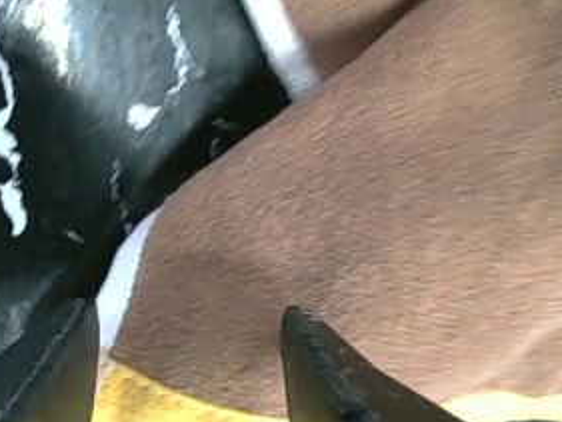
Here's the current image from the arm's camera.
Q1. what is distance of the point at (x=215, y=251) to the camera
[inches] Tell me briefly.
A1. Seen from the camera, the point at (x=215, y=251) lies at a depth of 6.2in.

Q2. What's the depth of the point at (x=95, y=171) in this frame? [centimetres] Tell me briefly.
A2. The distance from the camera to the point at (x=95, y=171) is 16.3cm.

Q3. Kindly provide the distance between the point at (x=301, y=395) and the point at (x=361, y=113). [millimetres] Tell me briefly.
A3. The straight-line distance between the point at (x=301, y=395) and the point at (x=361, y=113) is 61mm.

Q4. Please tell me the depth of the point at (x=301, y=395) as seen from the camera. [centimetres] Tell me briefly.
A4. The range from the camera to the point at (x=301, y=395) is 13.6cm.

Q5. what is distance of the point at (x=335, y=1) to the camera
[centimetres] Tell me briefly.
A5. Seen from the camera, the point at (x=335, y=1) lies at a depth of 16.7cm.

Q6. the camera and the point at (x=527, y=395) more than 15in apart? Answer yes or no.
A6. no

